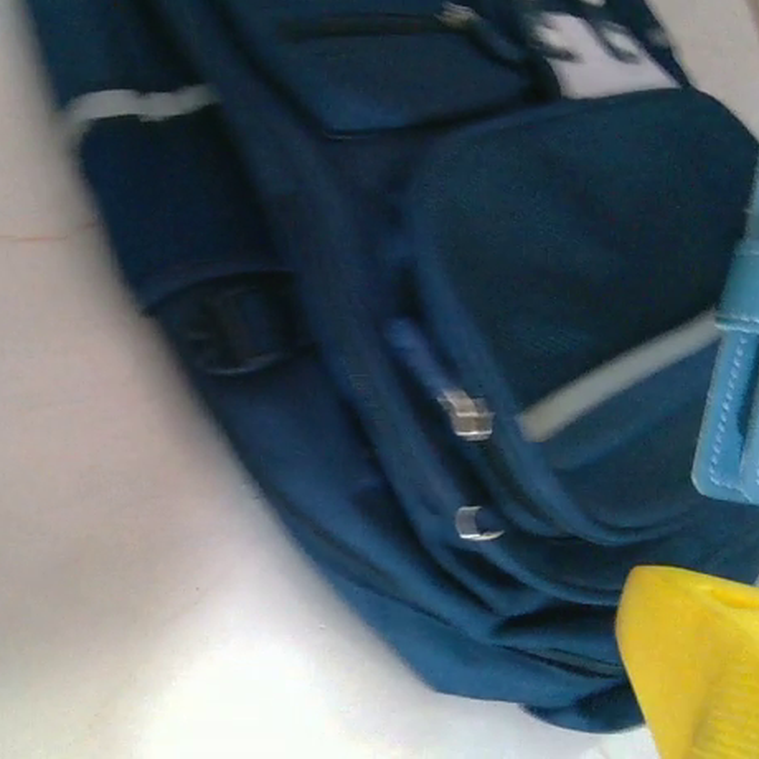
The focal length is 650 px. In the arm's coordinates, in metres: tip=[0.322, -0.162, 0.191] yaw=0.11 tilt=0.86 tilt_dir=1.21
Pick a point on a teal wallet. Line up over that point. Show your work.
Teal wallet: at (756, 436)
Spot straight below the gripper: (84, 578)
Gap right in the image: about 0.136 m
Gap up in the image: about 0.034 m
Image right, in the arm's axes = (cos(yaw), sin(yaw)) = (cos(0.11), sin(0.11)) = (0.994, 0.110)
Image up, in the arm's axes = (-sin(yaw), cos(yaw)) = (-0.110, 0.994)
Move = gap right * image right + gap up * image up = 0.136 * (0.994, 0.110) + 0.034 * (-0.110, 0.994) = (0.131, 0.049) m
Goal = tip + move = (0.322, -0.162) + (0.131, 0.049) = (0.453, -0.113) m
Distance to move = sqrt(0.131^2 + 0.049^2) = 0.140 m
Lined up already (within 0.02 m)? 0.140 >= 0.02, so no
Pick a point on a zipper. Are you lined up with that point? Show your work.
Zipper: at (452, 17)
Spot straight below the gripper: (84, 578)
Gap right in the image: about 0.119 m
Gap up in the image: about 0.226 m
Image right, in the arm's axes = (cos(yaw), sin(yaw)) = (cos(0.11), sin(0.11)) = (0.994, 0.110)
Image up, in the arm's axes = (-sin(yaw), cos(yaw)) = (-0.110, 0.994)
Move = gap right * image right + gap up * image up = 0.119 * (0.994, 0.110) + 0.226 * (-0.110, 0.994) = (0.093, 0.238) m
Goal = tip + move = (0.322, -0.162) + (0.093, 0.238) = (0.415, 0.076) m
Distance to move = sqrt(0.093^2 + 0.238^2) = 0.256 m
Lined up (within 0.02 m)? 0.256 >= 0.02, so no
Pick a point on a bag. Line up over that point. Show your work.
Bag: at (423, 207)
Spot straight below the gripper: (84, 578)
Gap right in the image: about 0.077 m
Gap up in the image: about 0.114 m
Image right, in the arm's axes = (cos(yaw), sin(yaw)) = (cos(0.11), sin(0.11)) = (0.994, 0.110)
Image up, in the arm's axes = (-sin(yaw), cos(yaw)) = (-0.110, 0.994)
Move = gap right * image right + gap up * image up = 0.077 * (0.994, 0.110) + 0.114 * (-0.110, 0.994) = (0.064, 0.122) m
Goal = tip + move = (0.322, -0.162) + (0.064, 0.122) = (0.386, -0.040) m
Distance to move = sqrt(0.064^2 + 0.122^2) = 0.138 m
Lined up already (within 0.02 m)? 0.138 >= 0.02, so no
